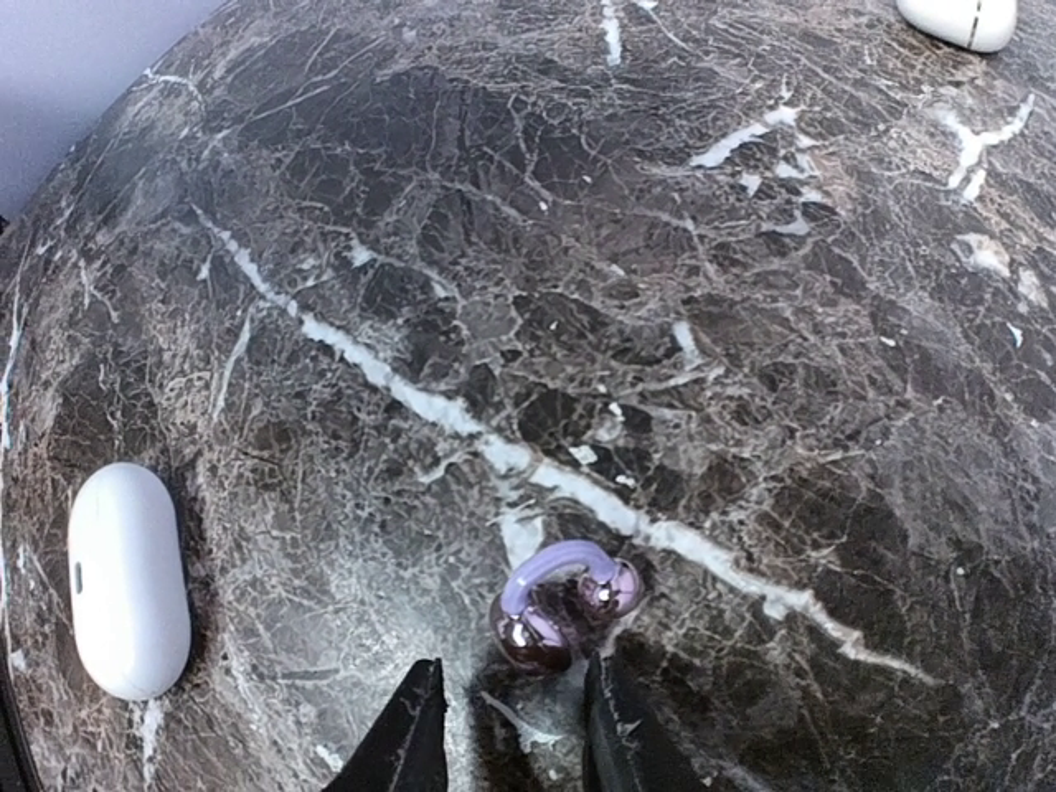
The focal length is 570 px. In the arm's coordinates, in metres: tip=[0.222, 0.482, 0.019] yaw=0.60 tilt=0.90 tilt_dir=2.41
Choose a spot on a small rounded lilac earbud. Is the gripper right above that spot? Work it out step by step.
Small rounded lilac earbud: pixel (533, 642)
Going straight down, the gripper lands at: (525, 681)
Gap right in the picture ≈ 0.003 m
Gap up in the picture ≈ 0.008 m
Picture right, in the arm's axes = (cos(yaw), sin(yaw)) = (cos(0.60), sin(0.60)) = (0.825, 0.565)
Picture up, in the arm's axes = (-sin(yaw), cos(yaw)) = (-0.565, 0.825)
Move = gap right × picture right + gap up × picture up = 0.003 × (0.825, 0.565) + 0.008 × (-0.565, 0.825) = (-0.002, 0.008) m
Target = tip + move = (0.222, 0.482) + (-0.002, 0.008) = (0.220, 0.490) m
Length of the move = √((-0.002)² + 0.008²) = 0.008 m
Lined up (within 0.02 m)? 0.008 < 0.02, so yes
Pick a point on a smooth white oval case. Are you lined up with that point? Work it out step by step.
Smooth white oval case: pixel (126, 565)
Going straight down, the gripper lands at: (525, 681)
Gap right in the picture ≈ -0.098 m
Gap up in the picture ≈ 0.018 m
Picture right, in the arm's axes = (cos(yaw), sin(yaw)) = (cos(0.60), sin(0.60)) = (0.825, 0.565)
Picture up, in the arm's axes = (-sin(yaw), cos(yaw)) = (-0.565, 0.825)
Move = gap right × picture right + gap up × picture up = -0.098 × (0.825, 0.565) + 0.018 × (-0.565, 0.825) = (-0.091, -0.041) m
Target = tip + move = (0.222, 0.482) + (-0.091, -0.041) = (0.131, 0.441) m
Length of the move = √((-0.091)² + (-0.041)²) = 0.100 m
Lined up (within 0.02 m)? 0.100 ≥ 0.02, so no
